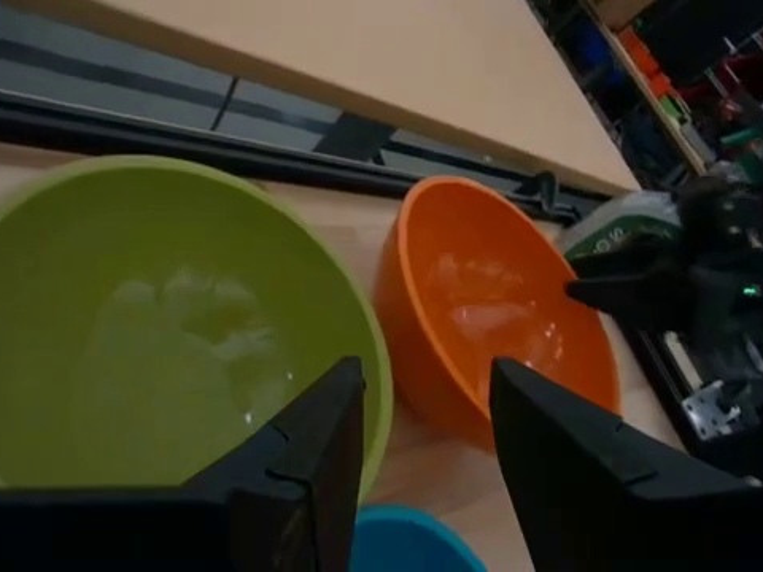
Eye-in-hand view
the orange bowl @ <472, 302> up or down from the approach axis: Down.
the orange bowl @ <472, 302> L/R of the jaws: Right.
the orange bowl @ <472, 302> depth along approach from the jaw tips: 32 cm.
